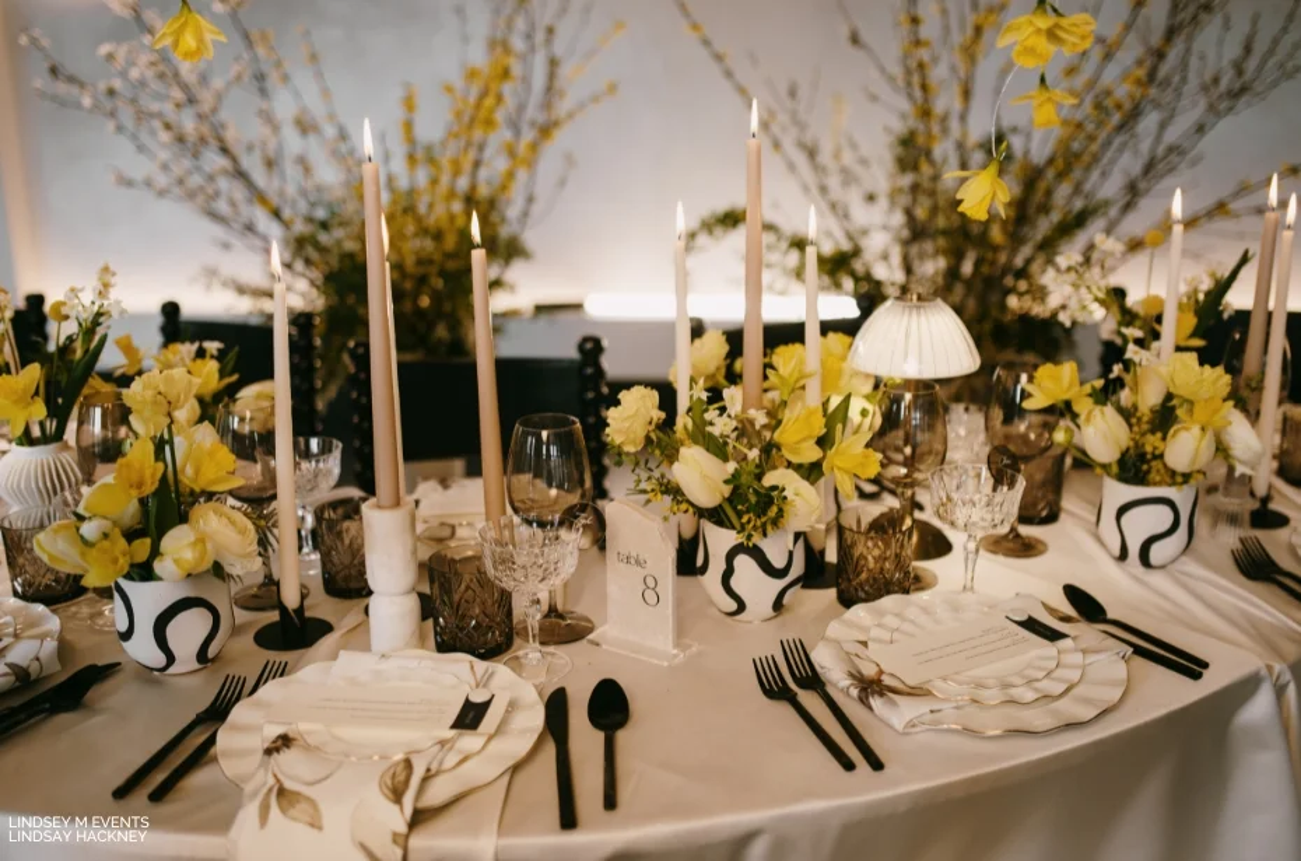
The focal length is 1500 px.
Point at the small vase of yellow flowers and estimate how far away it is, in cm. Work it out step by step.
Pixel: (161, 529)
Endpoints: (161, 370), (164, 672)
Span in pixels = sqrt((164 - 161)**2 + (672 - 370)**2) = 302 px
Real span ~ 25.8 cm
Depth = focal length * real span / span in pixels = 1500 * 25.8 / 302 = 128.1 cm
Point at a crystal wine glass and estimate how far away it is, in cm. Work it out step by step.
Pixel: (549, 497)
Endpoints: (543, 413), (563, 640)
Span in pixels = sqrt((563 - 543)**2 + (640 - 413)**2) = 228 px
Real span ~ 21.1 cm
Depth = focal length * real span / span in pixels = 1500 * 21.1 / 228 = 138.8 cm
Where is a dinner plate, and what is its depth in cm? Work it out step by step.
Pixel: (452, 766)
Endpoints: (217, 735), (542, 727)
Span in pixels = sqrt((542 - 217)**2 + (735 - 727)**2) = 325 px
Real span ~ 25.4 cm
Depth = focal length * real span / span in pixels = 1500 * 25.4 / 325 = 117.2 cm
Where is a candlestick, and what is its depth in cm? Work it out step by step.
Pixel: (381, 338)
Endpoints: (367, 122), (389, 506)
Span in pixels = sqrt((389 - 367)**2 + (506 - 122)**2) = 385 px
Real span ~ 32.2 cm
Depth = focal length * real span / span in pixels = 1500 * 32.2 / 385 = 125.5 cm
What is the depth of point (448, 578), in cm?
130.4
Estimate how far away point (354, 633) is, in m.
1.381
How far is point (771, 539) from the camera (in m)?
1.379
